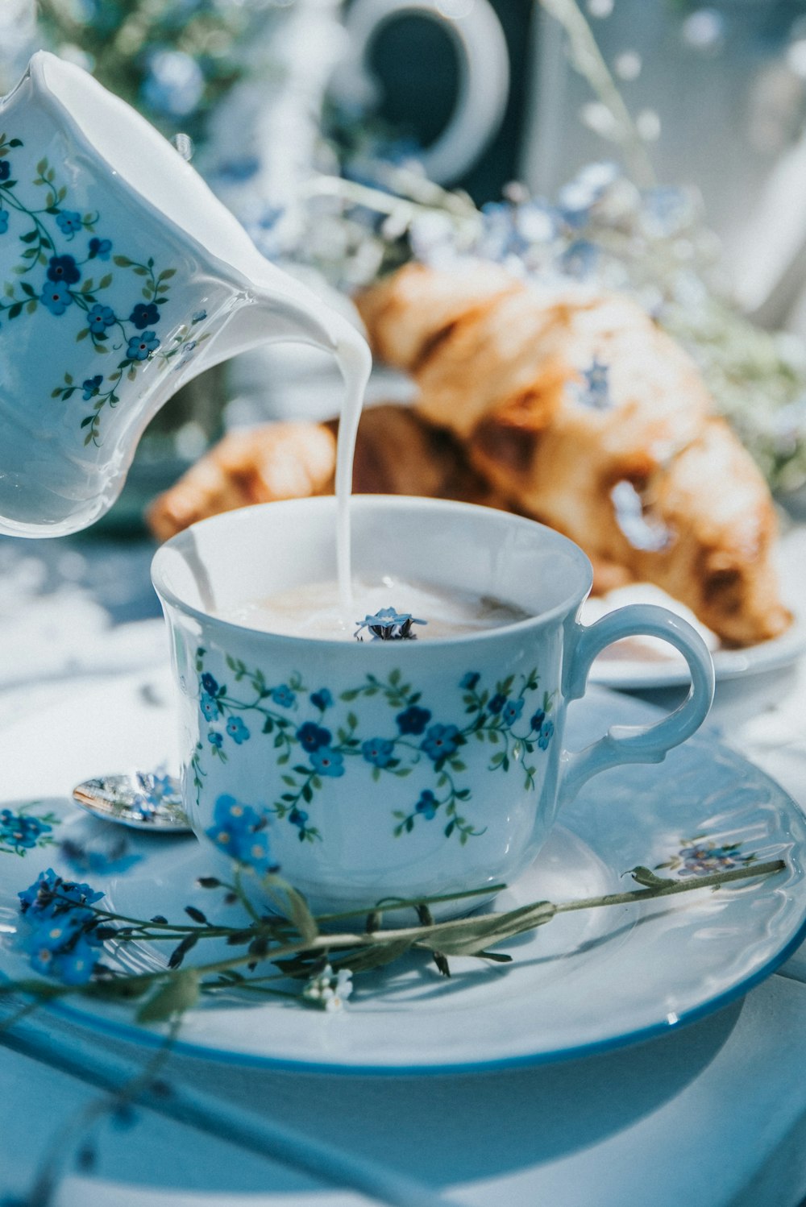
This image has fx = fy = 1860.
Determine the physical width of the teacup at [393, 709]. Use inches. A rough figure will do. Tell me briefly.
Looks like 4in.

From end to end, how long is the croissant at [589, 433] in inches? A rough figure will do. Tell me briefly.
Looks like 6in.

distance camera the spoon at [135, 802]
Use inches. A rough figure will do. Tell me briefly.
Looks like 15in.

